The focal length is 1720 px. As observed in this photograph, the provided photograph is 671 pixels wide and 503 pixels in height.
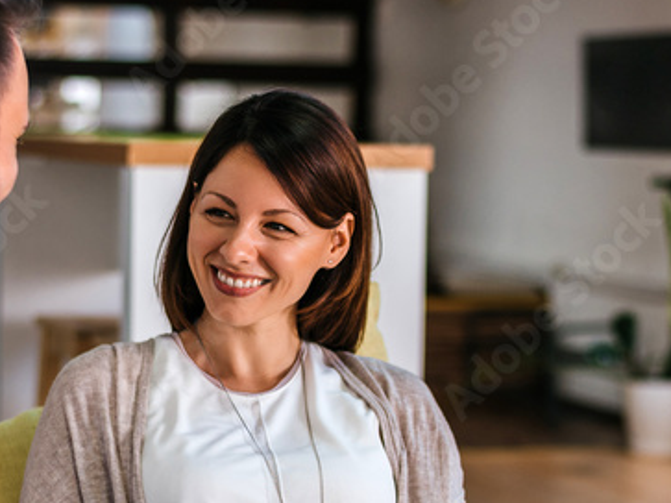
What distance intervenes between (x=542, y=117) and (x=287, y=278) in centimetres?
644

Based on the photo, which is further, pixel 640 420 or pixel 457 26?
pixel 457 26

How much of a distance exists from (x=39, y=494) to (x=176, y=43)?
7592 mm

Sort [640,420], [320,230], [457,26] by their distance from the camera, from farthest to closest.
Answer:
[457,26]
[640,420]
[320,230]

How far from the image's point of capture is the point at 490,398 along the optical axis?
26.4 ft

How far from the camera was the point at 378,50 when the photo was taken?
9.71 m

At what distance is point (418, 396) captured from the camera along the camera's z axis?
6.58ft

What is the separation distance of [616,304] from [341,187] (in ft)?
18.6

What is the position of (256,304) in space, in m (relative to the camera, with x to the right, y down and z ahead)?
(-0.09, 0.06, 1.93)

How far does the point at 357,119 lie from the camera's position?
32.0 feet

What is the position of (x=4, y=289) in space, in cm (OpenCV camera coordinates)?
(-82, 9, 427)

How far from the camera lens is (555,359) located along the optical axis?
715cm

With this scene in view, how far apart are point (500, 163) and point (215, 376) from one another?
687 cm

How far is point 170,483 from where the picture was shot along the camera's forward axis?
71.9 inches

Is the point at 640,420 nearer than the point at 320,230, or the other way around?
the point at 320,230

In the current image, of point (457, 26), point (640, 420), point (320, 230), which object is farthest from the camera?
point (457, 26)

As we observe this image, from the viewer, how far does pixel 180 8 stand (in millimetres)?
9253

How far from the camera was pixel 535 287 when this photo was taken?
321 inches

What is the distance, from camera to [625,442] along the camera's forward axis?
6.90 m

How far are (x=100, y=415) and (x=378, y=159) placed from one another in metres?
1.36

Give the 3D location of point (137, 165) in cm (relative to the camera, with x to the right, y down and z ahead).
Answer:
(-35, -15, 309)

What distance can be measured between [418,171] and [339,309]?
3.85ft

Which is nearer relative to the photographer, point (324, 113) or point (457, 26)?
point (324, 113)
